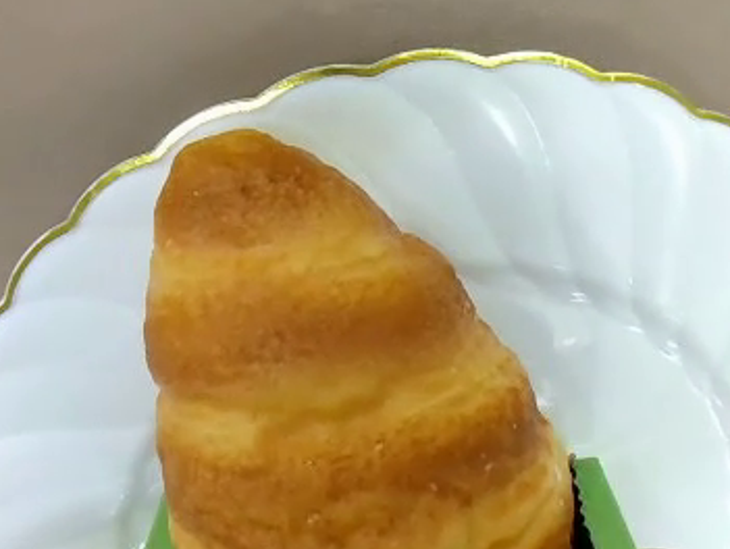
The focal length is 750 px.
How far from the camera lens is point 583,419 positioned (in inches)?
5.83

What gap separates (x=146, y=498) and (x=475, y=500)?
75 millimetres

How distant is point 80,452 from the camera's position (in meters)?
0.140

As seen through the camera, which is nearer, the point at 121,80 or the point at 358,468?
the point at 358,468

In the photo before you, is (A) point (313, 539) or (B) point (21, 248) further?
(B) point (21, 248)

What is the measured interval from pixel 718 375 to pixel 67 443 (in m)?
0.134

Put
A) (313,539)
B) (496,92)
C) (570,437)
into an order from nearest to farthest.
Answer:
(313,539)
(496,92)
(570,437)

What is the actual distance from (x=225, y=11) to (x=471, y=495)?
0.095 metres

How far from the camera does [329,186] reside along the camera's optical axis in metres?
0.110

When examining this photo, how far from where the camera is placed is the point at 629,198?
0.435 feet

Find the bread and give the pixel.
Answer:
[352, 458]

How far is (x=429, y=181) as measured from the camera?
0.130 metres

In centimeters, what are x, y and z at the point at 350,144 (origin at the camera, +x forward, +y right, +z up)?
(12.6, -0.2, 2.2)

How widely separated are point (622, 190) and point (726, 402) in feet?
0.179

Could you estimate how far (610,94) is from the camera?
0.125m

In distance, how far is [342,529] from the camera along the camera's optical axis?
0.102m

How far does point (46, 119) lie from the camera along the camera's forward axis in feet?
0.444

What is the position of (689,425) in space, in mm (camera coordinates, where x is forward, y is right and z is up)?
(149, 70, -32)
